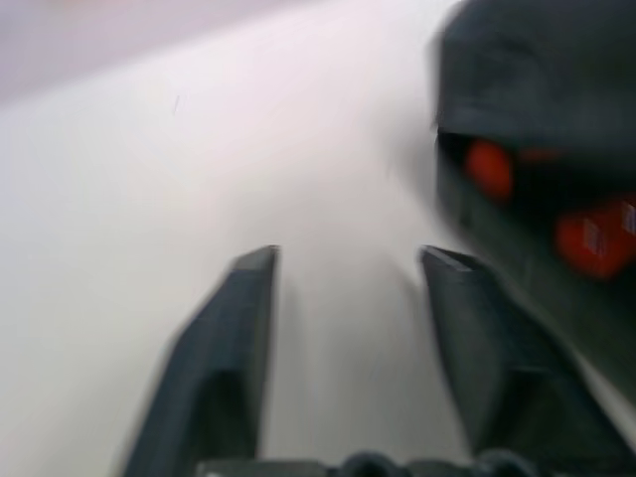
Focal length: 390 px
What's the depth of the spot at (266, 340) in this frame? approximately 8.7 centimetres
For this image, determine the depth of the spot at (476, 184). approximately 12.2 centimetres
the depth at the spot at (482, 307)? approximately 7.1 centimetres
What distance is the spot at (603, 233) from the camera at? approximately 9.8 centimetres
Is the spot at (498, 194) more than 24 centimetres from where the picture was taken? (yes/no) no
Check: the spot at (472, 242) nearer than 10 centimetres to camera? (yes/no) no
